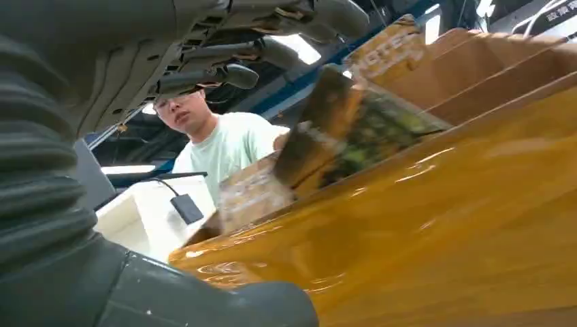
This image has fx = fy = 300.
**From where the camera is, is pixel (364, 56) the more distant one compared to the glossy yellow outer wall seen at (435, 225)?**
Yep.

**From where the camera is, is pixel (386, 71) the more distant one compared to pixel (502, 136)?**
Yep.

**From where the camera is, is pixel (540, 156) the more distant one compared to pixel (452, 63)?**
Nope.

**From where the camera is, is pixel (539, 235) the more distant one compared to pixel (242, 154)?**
Nope.

